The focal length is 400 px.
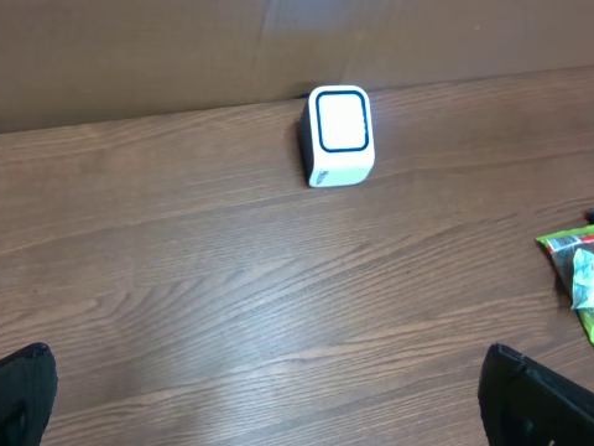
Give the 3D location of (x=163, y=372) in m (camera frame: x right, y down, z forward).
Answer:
(-0.160, 0.179, 0.469)

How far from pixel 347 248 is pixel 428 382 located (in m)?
0.205

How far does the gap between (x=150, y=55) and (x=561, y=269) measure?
0.663 m

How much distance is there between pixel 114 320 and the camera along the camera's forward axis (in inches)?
18.71

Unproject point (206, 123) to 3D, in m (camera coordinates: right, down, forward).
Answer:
(-0.139, -0.151, 0.601)

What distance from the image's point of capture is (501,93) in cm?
76.2

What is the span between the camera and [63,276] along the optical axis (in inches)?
18.82

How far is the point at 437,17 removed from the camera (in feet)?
1.894

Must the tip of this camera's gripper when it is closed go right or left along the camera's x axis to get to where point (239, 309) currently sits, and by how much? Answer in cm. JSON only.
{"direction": "left", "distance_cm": 6.6}

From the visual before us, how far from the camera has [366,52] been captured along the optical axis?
606 millimetres

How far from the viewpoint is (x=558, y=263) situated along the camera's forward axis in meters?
0.637

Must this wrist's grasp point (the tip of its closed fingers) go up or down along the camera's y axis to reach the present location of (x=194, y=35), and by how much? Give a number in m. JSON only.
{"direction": "up", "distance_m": 0.264}

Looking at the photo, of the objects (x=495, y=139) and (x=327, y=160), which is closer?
(x=327, y=160)

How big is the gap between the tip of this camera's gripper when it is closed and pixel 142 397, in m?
0.433

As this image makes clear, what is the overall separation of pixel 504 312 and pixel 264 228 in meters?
0.368

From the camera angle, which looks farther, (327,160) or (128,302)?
(327,160)

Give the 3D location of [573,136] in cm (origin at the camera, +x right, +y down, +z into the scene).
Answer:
(49.7, -15.6, 76.3)

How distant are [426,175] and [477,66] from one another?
0.769 ft

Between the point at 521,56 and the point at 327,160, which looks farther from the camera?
the point at 521,56

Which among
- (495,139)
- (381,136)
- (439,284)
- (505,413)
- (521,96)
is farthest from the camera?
(521,96)

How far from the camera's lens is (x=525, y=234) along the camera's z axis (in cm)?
66.1

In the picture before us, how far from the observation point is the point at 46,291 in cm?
46.8

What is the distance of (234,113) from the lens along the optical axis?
619 millimetres

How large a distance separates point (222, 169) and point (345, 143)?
0.180 m

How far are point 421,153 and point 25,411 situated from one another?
664 millimetres

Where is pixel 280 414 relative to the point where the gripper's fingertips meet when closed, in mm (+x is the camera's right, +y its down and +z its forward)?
(-12, 197, 389)

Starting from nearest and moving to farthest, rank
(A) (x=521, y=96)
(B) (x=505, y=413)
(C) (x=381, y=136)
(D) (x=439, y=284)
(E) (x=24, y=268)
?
(B) (x=505, y=413) → (E) (x=24, y=268) → (D) (x=439, y=284) → (C) (x=381, y=136) → (A) (x=521, y=96)
